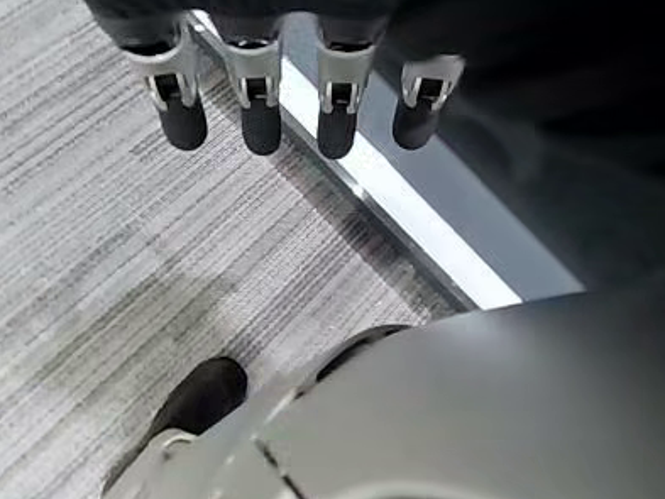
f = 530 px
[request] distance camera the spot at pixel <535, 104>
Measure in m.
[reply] ~0.09 metres
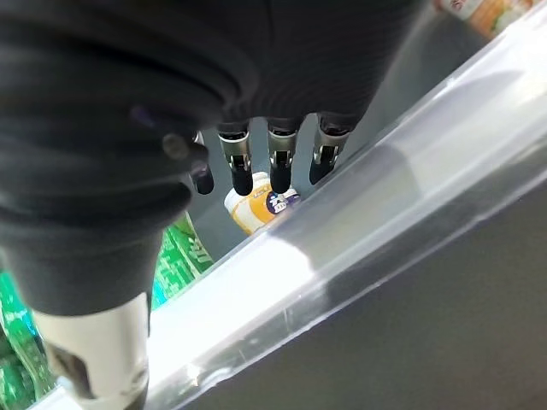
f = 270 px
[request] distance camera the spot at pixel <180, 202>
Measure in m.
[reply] ~0.07 metres
